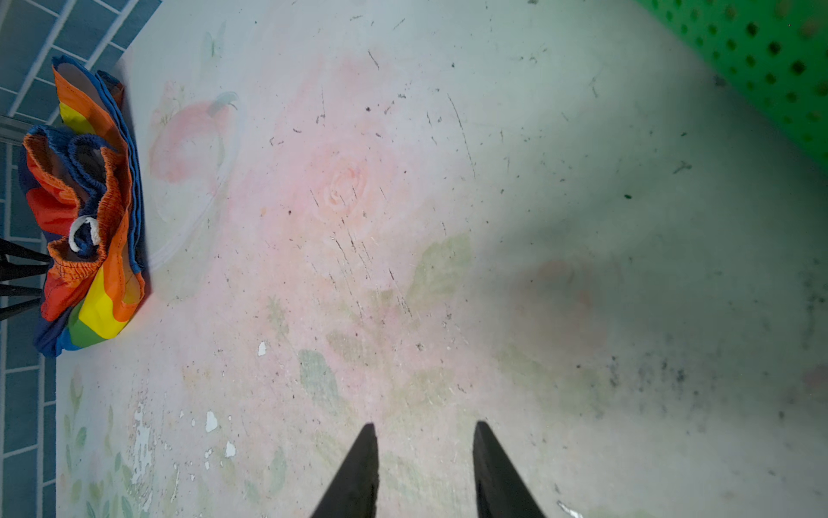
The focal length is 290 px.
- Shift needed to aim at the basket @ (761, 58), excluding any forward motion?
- right 0.112 meters, up 0.101 meters
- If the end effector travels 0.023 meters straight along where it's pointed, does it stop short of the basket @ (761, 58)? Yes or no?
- yes
